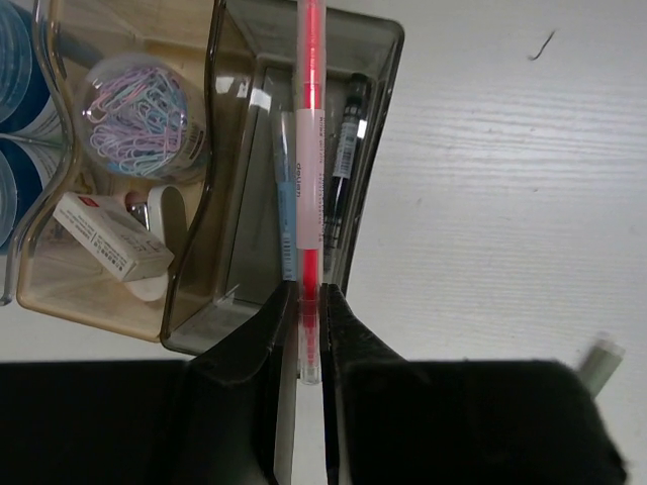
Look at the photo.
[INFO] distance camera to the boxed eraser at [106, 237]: 19 cm
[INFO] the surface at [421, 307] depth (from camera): 23 cm
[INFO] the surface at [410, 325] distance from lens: 24 cm
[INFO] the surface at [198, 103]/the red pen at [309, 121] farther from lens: the surface at [198, 103]
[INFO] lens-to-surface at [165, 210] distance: 22 cm
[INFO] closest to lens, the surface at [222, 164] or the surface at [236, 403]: the surface at [236, 403]
